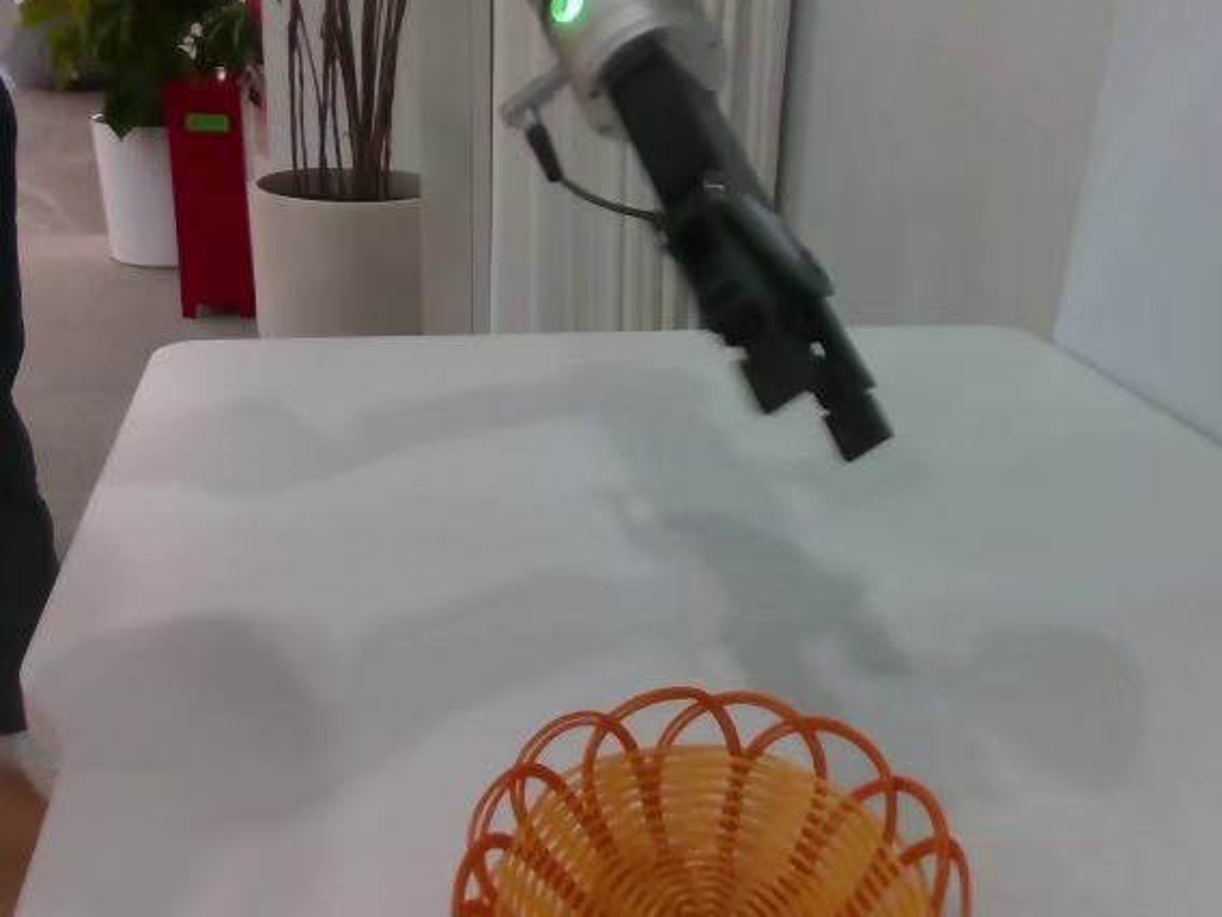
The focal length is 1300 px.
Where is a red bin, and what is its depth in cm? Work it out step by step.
Location: (211, 186)
Endpoints: (201, 78), (215, 310)
Span in pixels = √((215 − 201)² + (310 − 78)²) = 232 px
Physical span ≈ 57.0 cm
Depth = focal length × physical span ÷ span in pixels = 1300 × 57.0 ÷ 232 = 319.4 cm
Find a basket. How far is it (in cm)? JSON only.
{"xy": [711, 821], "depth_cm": 37.8}
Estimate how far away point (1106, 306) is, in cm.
89.6
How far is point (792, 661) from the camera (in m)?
0.522
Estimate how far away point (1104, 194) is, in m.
0.895
